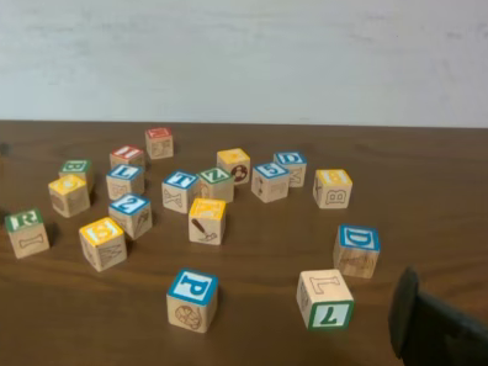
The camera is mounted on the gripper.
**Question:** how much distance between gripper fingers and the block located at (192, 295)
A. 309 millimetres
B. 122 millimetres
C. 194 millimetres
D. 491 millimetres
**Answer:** C. 194 millimetres

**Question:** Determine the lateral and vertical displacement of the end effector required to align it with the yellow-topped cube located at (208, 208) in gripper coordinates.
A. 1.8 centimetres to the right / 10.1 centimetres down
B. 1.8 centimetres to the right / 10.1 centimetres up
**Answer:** A. 1.8 centimetres to the right / 10.1 centimetres down

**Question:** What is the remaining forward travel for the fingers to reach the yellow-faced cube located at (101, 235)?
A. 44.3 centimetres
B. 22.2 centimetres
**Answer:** B. 22.2 centimetres

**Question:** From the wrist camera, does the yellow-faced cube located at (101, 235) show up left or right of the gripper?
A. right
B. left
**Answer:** B. left

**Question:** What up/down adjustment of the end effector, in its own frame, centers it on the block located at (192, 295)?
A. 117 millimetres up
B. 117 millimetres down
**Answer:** B. 117 millimetres down

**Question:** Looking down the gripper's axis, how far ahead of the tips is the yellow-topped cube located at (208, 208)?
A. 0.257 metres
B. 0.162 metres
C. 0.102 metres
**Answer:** A. 0.257 metres

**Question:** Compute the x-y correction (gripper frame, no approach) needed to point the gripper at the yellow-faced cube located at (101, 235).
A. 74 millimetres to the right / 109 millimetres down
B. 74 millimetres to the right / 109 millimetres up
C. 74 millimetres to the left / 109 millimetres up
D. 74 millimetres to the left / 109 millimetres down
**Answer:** D. 74 millimetres to the left / 109 millimetres down

